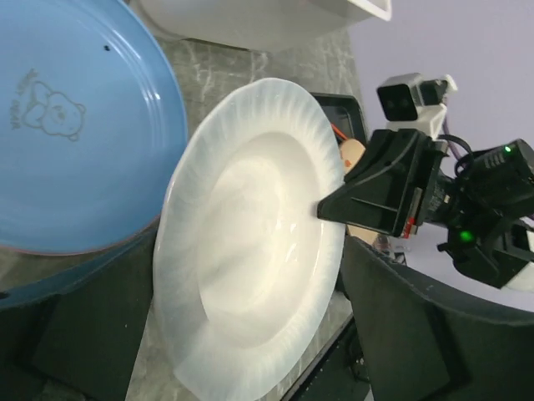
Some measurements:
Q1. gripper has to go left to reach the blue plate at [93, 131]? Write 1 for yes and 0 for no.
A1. 1

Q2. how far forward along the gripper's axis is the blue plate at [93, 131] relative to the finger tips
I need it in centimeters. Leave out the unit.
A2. 11.5

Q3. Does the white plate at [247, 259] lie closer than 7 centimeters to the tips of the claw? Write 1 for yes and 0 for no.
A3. 0

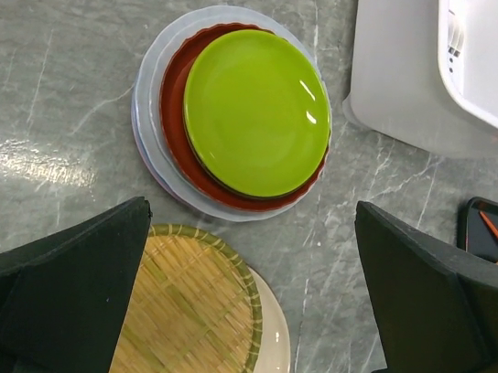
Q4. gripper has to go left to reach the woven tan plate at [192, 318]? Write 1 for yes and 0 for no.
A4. 1

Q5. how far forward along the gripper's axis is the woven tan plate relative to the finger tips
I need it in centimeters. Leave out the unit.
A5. 1.3

